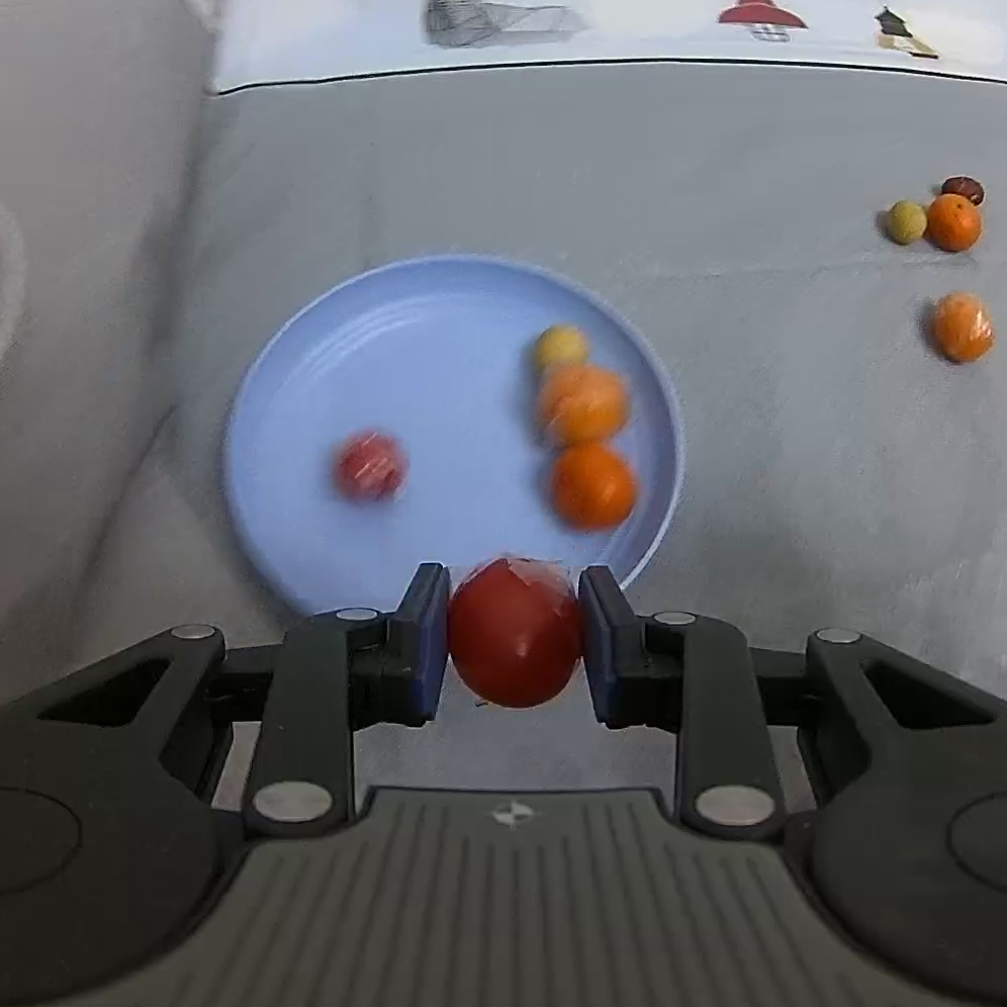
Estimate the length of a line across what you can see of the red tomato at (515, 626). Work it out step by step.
True span ≈ 2.8 cm
Endpoints: (515, 557), (515, 708)
Span in the image = 708 − 557 = 151 px
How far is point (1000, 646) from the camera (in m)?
0.292
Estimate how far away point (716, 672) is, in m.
0.088
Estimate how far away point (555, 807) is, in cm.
6.0
